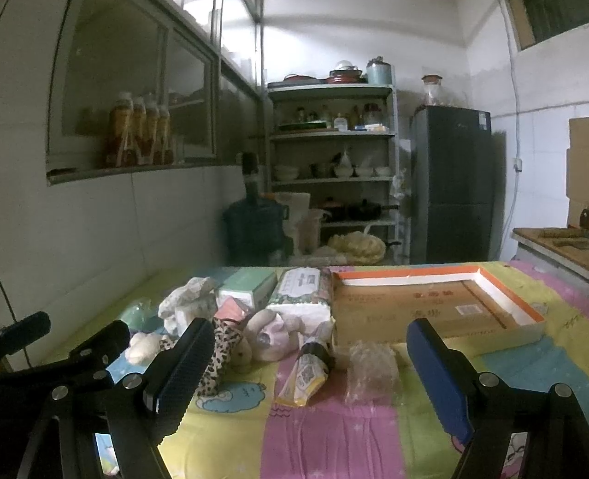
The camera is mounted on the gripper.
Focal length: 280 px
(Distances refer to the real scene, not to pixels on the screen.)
Measure the spot at pixel (421, 24) to the spot at pixel (492, 44), straight line. Don't use digits.
thirty-one inches

What is the depth separation between the spot at pixel (87, 321) and the spot at pixel (119, 134), the farther of the two? Don't use digits.
four inches

Am I right that the spot at pixel (432, 236) is closer to the camera than the spot at pixel (435, 272), or not?
no

The spot at pixel (492, 44) and the spot at pixel (421, 24): which is further from the camera?
the spot at pixel (421, 24)

Checking: how far is the spot at pixel (198, 60) from my camera right now? Don't use digits.
forty-four inches

how far the spot at pixel (432, 236) from the spot at pixel (435, 272)
Don't use digits.
sixty-five inches

